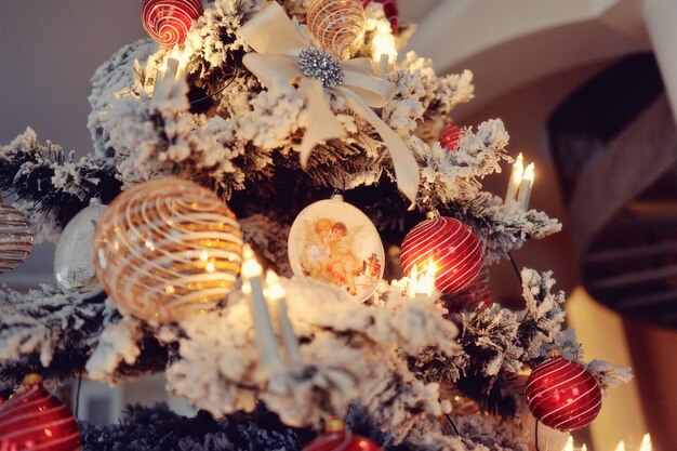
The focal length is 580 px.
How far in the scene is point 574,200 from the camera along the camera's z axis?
277 centimetres

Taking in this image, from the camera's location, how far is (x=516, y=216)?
79 cm

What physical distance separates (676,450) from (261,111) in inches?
107

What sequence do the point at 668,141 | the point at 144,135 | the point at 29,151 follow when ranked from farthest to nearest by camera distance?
1. the point at 668,141
2. the point at 29,151
3. the point at 144,135

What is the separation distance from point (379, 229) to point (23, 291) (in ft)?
5.51

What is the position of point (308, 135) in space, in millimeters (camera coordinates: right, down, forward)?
(-32, -95, 616)

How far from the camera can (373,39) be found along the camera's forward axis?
89 cm

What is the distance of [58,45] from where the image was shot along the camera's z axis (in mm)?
1141

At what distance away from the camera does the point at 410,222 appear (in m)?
0.91

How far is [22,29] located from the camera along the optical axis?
3.54 feet

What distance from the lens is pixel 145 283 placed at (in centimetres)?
52

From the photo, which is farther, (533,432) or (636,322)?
(636,322)

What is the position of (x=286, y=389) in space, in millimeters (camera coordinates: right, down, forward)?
(-40, 125, 442)

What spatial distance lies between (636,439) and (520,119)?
1499mm

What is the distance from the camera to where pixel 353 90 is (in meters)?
0.72

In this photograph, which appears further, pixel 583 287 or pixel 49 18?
pixel 583 287

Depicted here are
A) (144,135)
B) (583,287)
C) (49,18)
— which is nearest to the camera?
(144,135)

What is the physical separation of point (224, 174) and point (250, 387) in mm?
254

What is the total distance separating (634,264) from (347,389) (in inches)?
110

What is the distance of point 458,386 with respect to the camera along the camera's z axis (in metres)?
0.85

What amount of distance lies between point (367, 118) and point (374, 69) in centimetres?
15

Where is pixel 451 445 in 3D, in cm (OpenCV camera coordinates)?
(12, 23, 60)

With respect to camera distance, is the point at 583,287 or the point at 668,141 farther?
the point at 583,287
